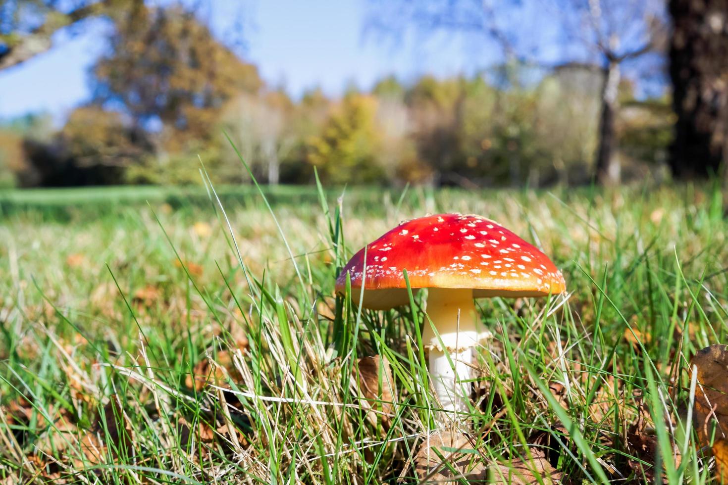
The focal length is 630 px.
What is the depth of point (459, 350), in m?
0.342
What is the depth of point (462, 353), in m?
0.343
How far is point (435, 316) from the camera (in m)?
0.346
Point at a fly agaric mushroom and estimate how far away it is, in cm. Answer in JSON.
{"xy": [450, 286], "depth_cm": 31.9}
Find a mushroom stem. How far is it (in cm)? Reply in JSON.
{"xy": [451, 345], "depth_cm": 34.4}
